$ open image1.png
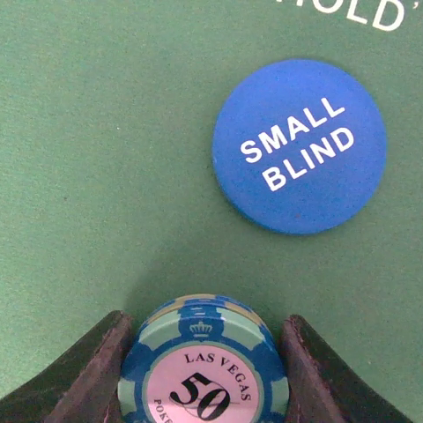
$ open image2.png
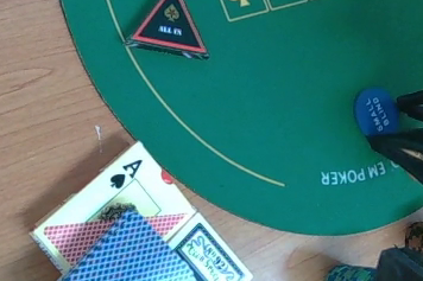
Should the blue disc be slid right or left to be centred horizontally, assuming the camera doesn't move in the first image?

Left

